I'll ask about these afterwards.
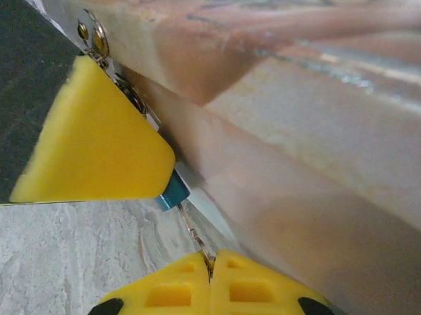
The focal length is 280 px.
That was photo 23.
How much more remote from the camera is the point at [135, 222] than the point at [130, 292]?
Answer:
0.122 metres
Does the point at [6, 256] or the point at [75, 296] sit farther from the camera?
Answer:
the point at [6, 256]
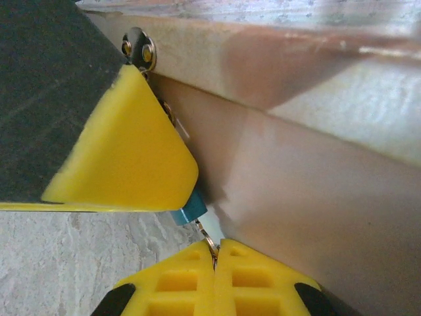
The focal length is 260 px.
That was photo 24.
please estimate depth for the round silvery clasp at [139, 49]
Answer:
0.071 metres
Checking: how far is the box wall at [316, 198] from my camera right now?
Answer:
0.052 metres
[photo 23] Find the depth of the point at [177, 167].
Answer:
0.101 metres
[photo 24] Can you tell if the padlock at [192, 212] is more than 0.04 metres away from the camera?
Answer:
yes
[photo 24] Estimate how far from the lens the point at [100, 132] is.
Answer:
0.051 metres
